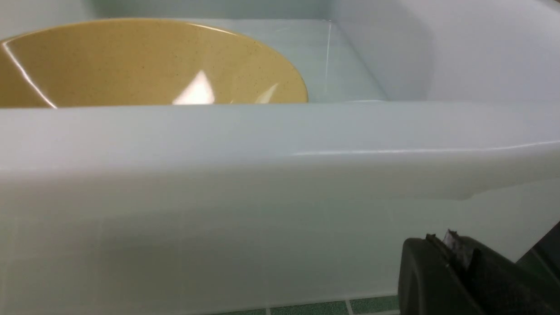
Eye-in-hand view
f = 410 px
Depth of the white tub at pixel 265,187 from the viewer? 129 millimeters
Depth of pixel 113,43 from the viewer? 330 millimeters
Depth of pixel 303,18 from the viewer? 589 millimeters
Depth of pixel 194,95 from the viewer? 336 millimeters
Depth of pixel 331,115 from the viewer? 133 millimeters
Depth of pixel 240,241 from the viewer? 159 millimeters
